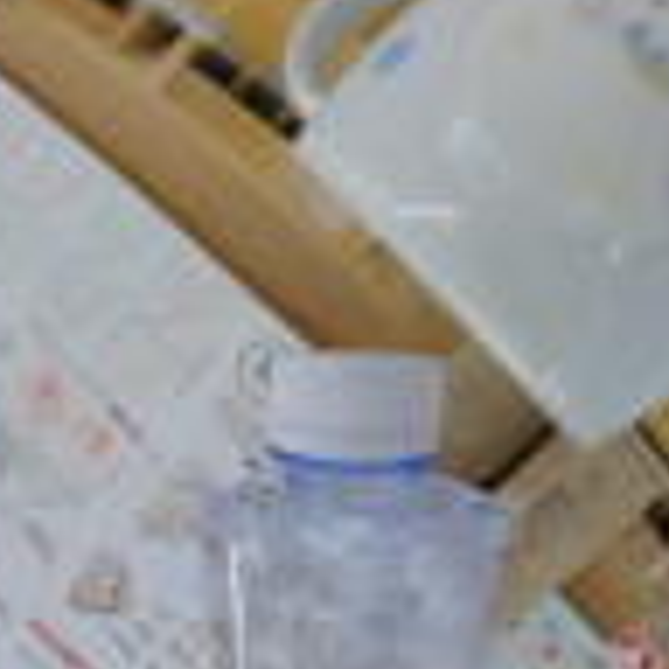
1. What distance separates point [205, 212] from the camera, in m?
approx. 0.725m
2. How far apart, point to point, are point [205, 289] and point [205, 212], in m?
approx. 0.096m
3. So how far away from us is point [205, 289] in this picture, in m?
approx. 0.722m
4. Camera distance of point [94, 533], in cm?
approx. 78.5cm
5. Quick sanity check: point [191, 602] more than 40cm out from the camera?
yes
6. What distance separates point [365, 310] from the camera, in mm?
approx. 714mm
